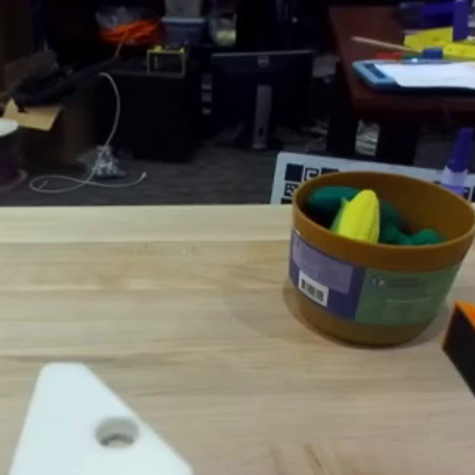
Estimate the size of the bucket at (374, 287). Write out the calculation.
Actual span ≈ 12.3 cm
Opposite edges: (290, 253), (459, 263)
Apparent span = sqrt((459 - 290)^2 + (263 - 253)^2) = 169 px
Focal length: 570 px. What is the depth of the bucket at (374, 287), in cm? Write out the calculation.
Depth = focal length * actual span / apparent span = 570 * 12.3 / 169 = 41.5 cm
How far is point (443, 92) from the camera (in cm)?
147.6
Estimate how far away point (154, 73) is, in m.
3.231
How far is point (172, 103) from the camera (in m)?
3.255
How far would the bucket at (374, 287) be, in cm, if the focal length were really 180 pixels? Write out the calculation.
Depth = focal length * actual span / apparent span = 180 * 12.3 / 169 = 13.1 cm
